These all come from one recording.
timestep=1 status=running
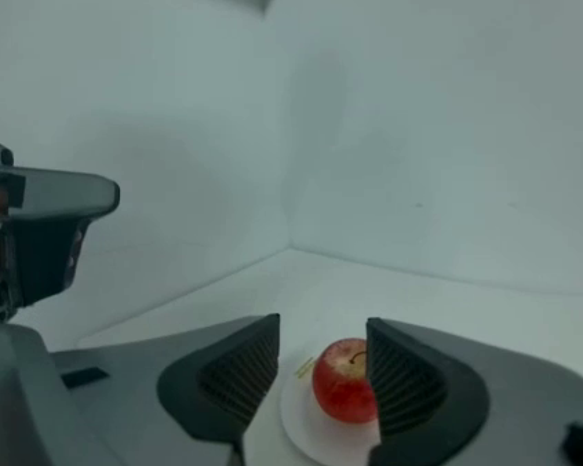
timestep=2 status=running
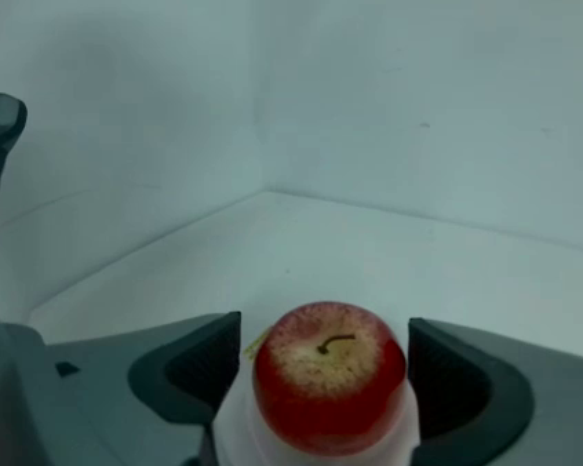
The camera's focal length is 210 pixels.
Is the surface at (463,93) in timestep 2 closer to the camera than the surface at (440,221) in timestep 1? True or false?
true
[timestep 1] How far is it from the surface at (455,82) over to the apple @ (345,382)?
459 mm
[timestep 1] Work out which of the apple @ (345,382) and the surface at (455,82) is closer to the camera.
the apple @ (345,382)
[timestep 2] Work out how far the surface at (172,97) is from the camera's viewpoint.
368 mm
